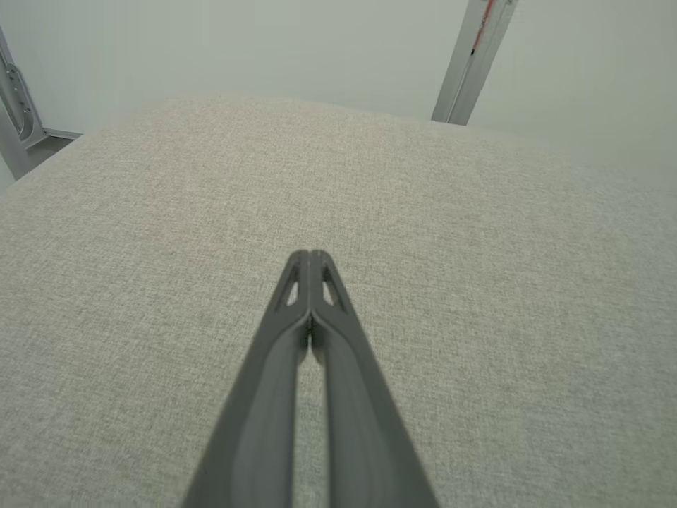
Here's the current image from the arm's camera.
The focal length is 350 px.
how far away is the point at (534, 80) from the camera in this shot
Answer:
64.5 centimetres.
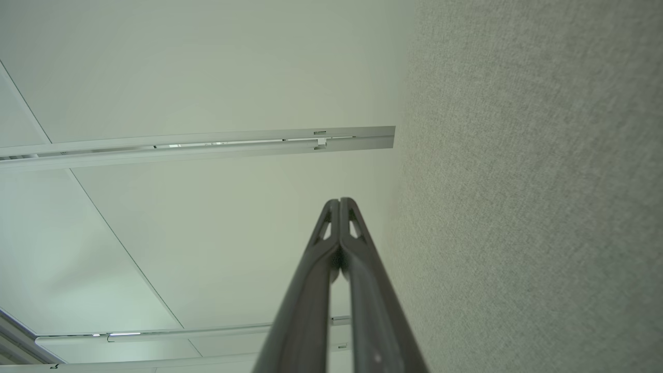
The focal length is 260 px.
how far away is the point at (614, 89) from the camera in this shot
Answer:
10.5 centimetres.
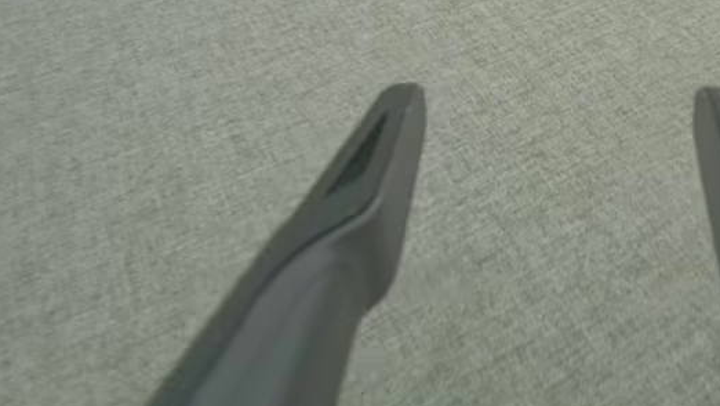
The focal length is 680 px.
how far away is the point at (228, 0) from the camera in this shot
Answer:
20.9 centimetres.
